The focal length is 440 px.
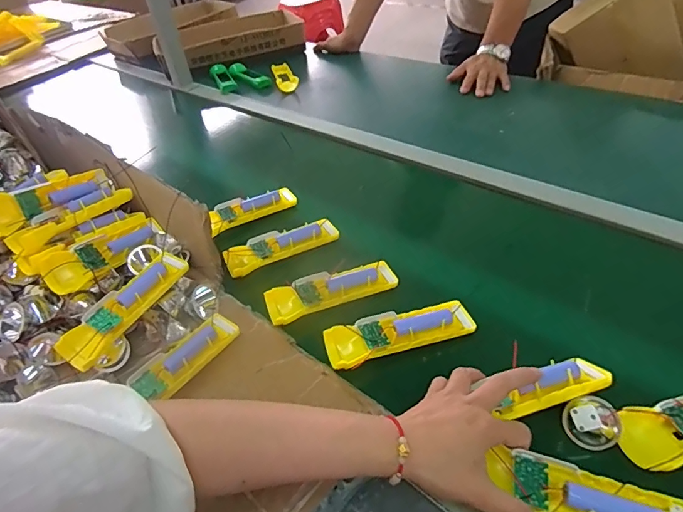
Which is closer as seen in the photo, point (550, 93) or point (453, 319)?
point (453, 319)

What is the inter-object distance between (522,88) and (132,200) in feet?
2.44

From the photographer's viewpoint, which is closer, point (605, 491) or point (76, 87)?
point (605, 491)

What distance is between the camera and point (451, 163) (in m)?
0.73

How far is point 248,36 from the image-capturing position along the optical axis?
3.477ft

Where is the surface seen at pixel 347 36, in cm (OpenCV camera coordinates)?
(1.1, -53.2, 107.2)

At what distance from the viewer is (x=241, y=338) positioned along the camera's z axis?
488 millimetres

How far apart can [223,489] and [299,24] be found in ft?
3.59

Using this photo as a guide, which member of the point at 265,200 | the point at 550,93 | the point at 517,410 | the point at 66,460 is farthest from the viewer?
the point at 550,93

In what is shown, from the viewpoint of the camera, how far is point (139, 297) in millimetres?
456

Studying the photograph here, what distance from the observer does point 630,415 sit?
0.40 metres

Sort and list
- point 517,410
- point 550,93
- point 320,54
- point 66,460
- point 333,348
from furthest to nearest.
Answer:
point 320,54 → point 550,93 → point 333,348 → point 517,410 → point 66,460

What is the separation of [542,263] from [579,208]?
9.3cm

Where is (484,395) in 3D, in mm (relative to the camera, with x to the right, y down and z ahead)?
(116, 115, 377)

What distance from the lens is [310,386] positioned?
44.1 cm

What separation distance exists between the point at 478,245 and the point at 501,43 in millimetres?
511

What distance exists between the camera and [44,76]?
3.693ft

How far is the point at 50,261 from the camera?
44.8cm

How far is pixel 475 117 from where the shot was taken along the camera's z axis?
2.739 ft

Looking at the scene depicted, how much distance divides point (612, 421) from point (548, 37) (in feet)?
2.68

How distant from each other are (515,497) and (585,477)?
5.8 cm

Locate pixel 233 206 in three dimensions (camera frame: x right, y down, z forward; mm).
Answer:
(-163, -74, 646)

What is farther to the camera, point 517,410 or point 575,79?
point 575,79
